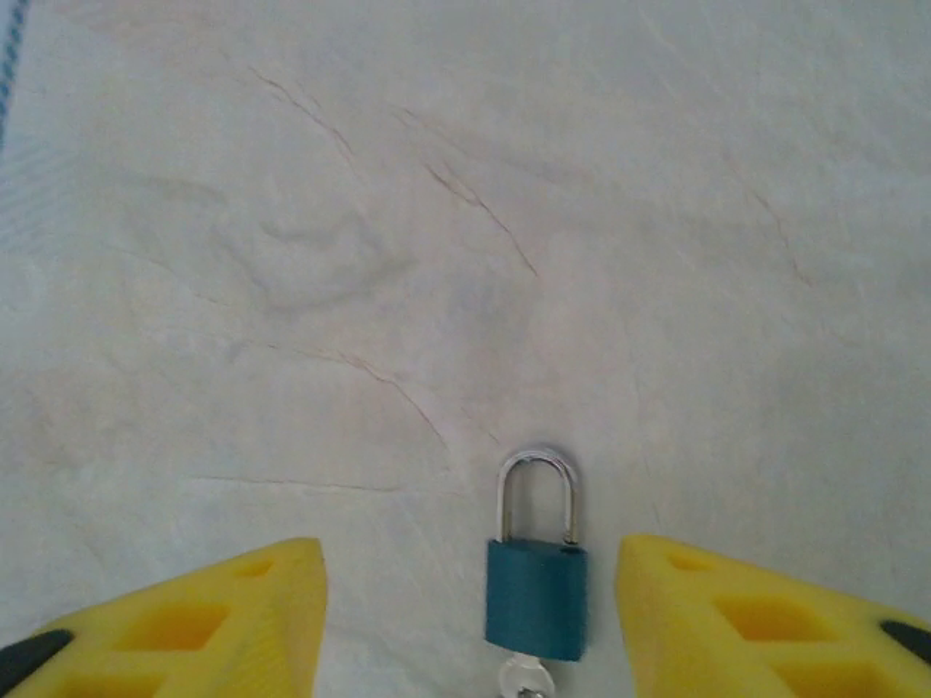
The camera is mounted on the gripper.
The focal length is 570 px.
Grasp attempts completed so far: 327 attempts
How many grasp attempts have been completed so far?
327 attempts.
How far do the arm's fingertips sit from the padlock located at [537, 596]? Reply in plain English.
About 4.9 cm.
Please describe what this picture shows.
The picture shows a teal padlock with a silver shackle and a key at its base, lying on a pale, veined surface between two yellow gripper fingers.
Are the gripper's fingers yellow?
Yes, the gripper's fingers are yellow.
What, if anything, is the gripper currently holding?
Nothing.
